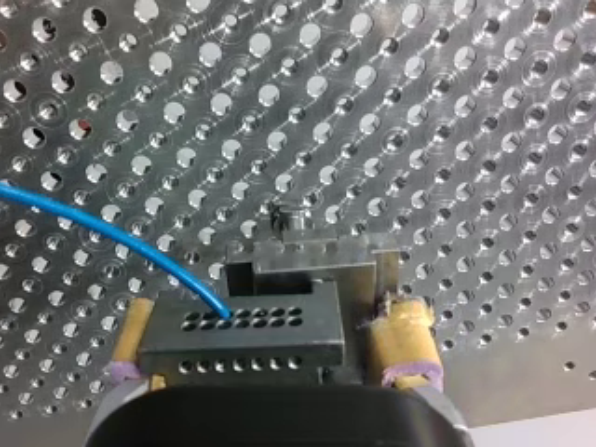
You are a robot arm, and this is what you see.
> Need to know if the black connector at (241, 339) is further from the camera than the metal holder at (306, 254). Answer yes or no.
No.
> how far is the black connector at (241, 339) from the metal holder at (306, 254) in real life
About 3 centimetres.
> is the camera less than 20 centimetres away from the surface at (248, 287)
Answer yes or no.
Yes.
